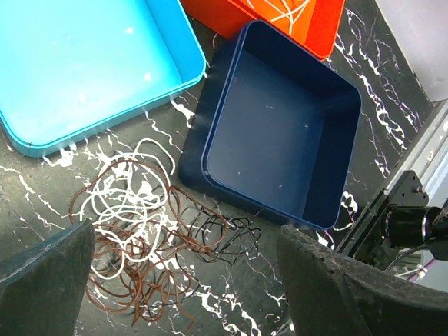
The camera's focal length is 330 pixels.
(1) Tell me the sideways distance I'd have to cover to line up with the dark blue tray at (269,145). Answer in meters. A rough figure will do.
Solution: 0.10 meters to the right.
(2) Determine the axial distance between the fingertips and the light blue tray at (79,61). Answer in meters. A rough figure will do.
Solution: About 0.21 meters.
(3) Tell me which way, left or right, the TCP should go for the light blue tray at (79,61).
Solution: Left.
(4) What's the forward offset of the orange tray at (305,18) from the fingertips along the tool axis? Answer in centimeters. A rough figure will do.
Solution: About 38 centimeters.
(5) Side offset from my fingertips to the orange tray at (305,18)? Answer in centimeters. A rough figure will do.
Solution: 16 centimeters to the right.
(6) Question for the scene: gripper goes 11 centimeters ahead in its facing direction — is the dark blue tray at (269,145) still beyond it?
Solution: Yes.
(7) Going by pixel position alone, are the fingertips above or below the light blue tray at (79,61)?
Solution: Below.
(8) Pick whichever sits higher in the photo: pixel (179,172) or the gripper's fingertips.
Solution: Pixel (179,172).
